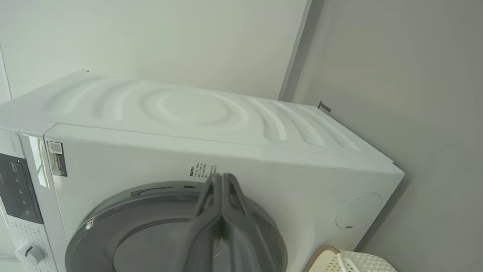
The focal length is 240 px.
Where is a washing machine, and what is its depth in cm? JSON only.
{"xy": [105, 147], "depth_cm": 34.8}
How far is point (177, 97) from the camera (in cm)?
52.3
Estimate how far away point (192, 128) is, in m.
0.408
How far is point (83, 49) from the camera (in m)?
0.821
